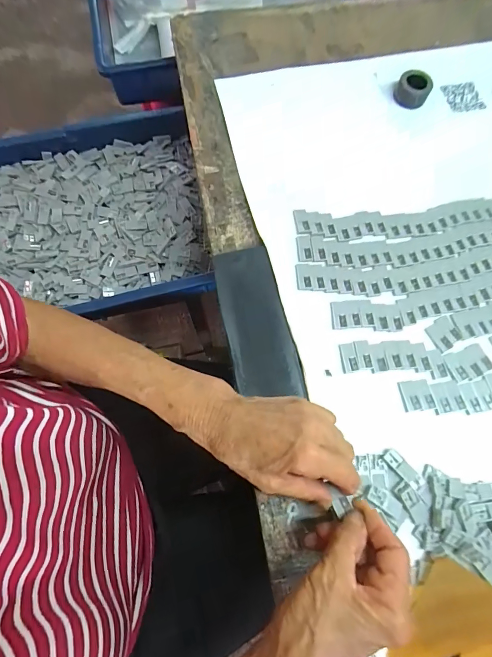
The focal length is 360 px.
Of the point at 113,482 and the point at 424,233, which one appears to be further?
the point at 424,233

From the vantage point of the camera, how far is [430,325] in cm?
34.3

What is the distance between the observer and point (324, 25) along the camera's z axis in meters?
0.45

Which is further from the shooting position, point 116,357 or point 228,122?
point 228,122

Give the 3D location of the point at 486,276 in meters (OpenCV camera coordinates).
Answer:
(0.243, -0.052, 0.358)

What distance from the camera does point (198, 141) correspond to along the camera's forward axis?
39.9 cm

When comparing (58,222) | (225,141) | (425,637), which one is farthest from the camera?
(58,222)

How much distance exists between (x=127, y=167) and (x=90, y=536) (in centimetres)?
48.7

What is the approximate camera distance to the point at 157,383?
0.870 ft

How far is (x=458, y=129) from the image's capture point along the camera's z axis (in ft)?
1.44

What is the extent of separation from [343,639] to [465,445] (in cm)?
19.0

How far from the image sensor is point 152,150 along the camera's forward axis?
1.825 ft

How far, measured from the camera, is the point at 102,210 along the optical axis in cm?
51.5

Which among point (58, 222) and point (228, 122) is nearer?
point (228, 122)

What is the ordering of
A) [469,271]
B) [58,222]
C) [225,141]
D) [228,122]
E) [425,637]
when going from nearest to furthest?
[425,637] → [469,271] → [225,141] → [228,122] → [58,222]

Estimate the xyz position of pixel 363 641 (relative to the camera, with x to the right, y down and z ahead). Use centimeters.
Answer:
(6.8, 17.9, 20.4)

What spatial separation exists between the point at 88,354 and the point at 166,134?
1.428 feet

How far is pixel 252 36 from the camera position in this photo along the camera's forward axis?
45.0 cm

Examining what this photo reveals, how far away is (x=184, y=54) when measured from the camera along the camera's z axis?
1.436 feet

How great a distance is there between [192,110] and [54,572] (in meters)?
0.45

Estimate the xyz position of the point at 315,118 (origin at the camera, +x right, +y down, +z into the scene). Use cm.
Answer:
(8.9, -26.7, 45.3)

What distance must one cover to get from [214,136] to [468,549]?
457 millimetres

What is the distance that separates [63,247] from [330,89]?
0.41 m
